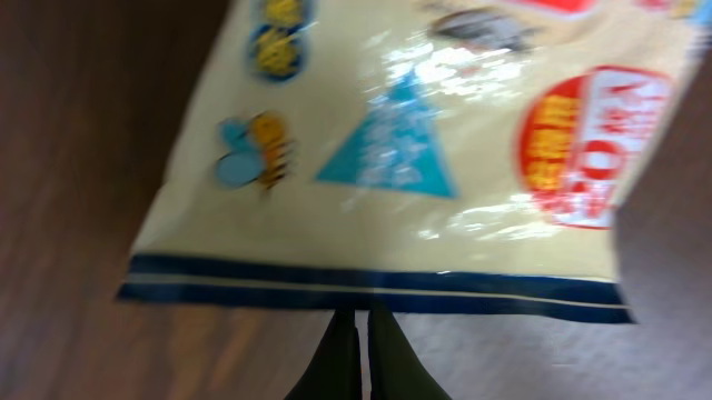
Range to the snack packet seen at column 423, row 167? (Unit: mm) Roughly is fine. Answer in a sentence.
Seen from the camera, the snack packet seen at column 423, row 167 lies at a depth of 111 mm.
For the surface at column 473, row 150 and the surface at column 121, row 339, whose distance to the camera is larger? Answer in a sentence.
Looking at the surface at column 473, row 150 and the surface at column 121, row 339, the one further back is the surface at column 121, row 339.
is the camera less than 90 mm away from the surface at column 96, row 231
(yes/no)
no
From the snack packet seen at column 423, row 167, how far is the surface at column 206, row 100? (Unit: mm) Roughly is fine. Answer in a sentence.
Going straight from the snack packet seen at column 423, row 167 to the surface at column 206, row 100 covers 69 mm.
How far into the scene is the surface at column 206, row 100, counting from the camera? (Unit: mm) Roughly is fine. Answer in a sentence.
Along the camera's viewing axis, the surface at column 206, row 100 is 110 mm out.
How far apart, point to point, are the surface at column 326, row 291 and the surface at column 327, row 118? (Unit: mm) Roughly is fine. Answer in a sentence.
The vector from the surface at column 326, row 291 to the surface at column 327, row 118 has a length of 58 mm.
